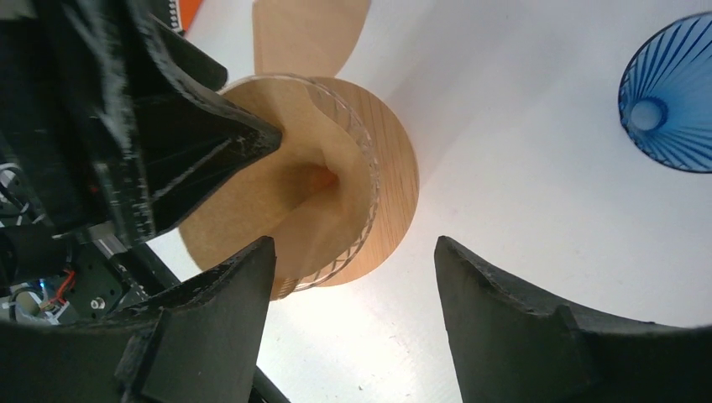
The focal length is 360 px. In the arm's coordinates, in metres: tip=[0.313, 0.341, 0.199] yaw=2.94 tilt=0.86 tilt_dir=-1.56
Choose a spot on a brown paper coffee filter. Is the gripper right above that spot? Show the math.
Brown paper coffee filter: at (297, 197)
Spot straight below the gripper: (355, 242)
Error right in the picture ≈ -0.047 m
Error up in the picture ≈ 0.016 m
Picture right, in the arm's axes = (cos(yaw), sin(yaw)) = (cos(2.94), sin(2.94)) = (-0.980, 0.200)
Picture up, in the arm's axes = (-sin(yaw), cos(yaw)) = (-0.200, -0.980)
Move = error right × picture right + error up × picture up = -0.047 × (-0.980, 0.200) + 0.016 × (-0.200, -0.980) = (0.043, -0.025) m
Goal = tip + move = (0.313, 0.341) + (0.043, -0.025) = (0.356, 0.316) m
Distance to move = √(0.043² + (-0.025)²) = 0.050 m
Lined up (within 0.02 m)? 0.050 ≥ 0.02, so no
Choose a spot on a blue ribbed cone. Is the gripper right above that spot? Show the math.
Blue ribbed cone: at (666, 83)
Spot straight below the gripper: (355, 242)
Error right in the picture ≈ 0.185 m
Error up in the picture ≈ 0.093 m
Picture right, in the arm's axes = (cos(yaw), sin(yaw)) = (cos(2.94), sin(2.94)) = (-0.980, 0.200)
Picture up, in the arm's axes = (-sin(yaw), cos(yaw)) = (-0.200, -0.980)
Move = error right × picture right + error up × picture up = 0.185 × (-0.980, 0.200) + 0.093 × (-0.200, -0.980) = (-0.200, -0.054) m
Goal = tip + move = (0.313, 0.341) + (-0.200, -0.054) = (0.113, 0.287) m
Distance to move = √((-0.200)² + (-0.054)²) = 0.207 m
Lined up (within 0.02 m)? 0.207 ≥ 0.02, so no
